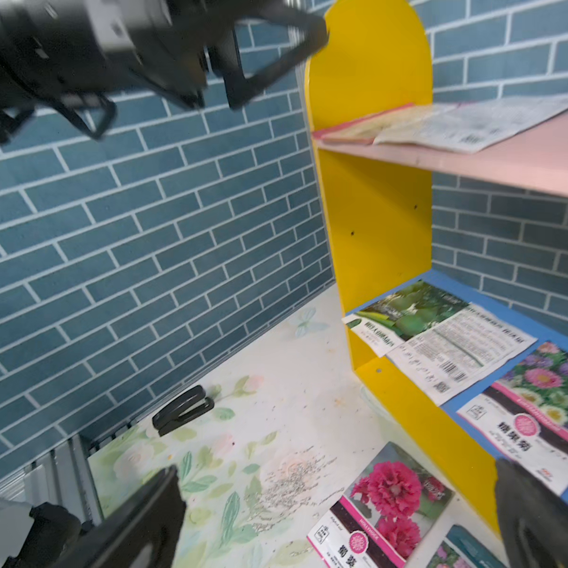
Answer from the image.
I'm aiming for the aster packet seen at (370, 531): left or right from here? Tell me briefly. -> Easy: right.
How deep is the aster packet seen at (370, 531) relative to the fingertips, in the gripper's pointing direction? Tell me briefly. -> Around 184 millimeters to go.
How much do I need to move up or down, in my own frame, to center the gripper on the aster packet seen at (370, 531)? Tell me briefly. -> Jog 360 millimeters down.
